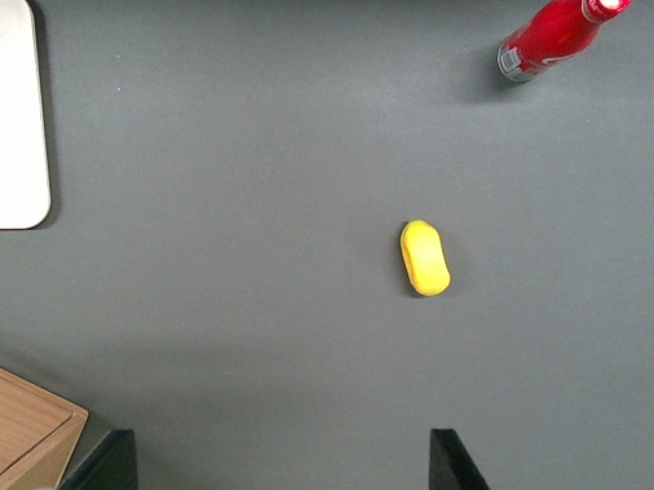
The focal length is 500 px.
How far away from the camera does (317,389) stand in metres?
0.60

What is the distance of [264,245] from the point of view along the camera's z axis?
22.68 inches

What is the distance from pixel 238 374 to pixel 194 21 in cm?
40.5

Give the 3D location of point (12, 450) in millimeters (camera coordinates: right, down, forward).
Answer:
(-315, 206, 474)

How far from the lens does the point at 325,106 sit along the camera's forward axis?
560 millimetres

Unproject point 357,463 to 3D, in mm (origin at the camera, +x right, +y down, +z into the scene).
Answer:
(38, 272, 608)

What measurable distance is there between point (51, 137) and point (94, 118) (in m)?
0.06

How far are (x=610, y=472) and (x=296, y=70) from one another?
61.5cm

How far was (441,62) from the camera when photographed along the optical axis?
557 millimetres

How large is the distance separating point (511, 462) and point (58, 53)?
0.72 meters

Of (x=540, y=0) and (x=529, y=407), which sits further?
(x=529, y=407)

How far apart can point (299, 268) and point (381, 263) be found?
96mm

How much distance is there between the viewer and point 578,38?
1.400 feet

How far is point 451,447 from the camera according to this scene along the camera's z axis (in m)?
0.12

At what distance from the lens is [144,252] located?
22.65 inches

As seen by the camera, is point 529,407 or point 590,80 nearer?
point 590,80

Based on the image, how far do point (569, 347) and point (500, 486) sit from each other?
19.5 cm

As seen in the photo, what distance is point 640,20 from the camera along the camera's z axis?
1.822ft

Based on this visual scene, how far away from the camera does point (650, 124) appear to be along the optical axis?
567mm

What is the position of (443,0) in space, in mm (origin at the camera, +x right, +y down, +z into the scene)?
(125, -262, 550)
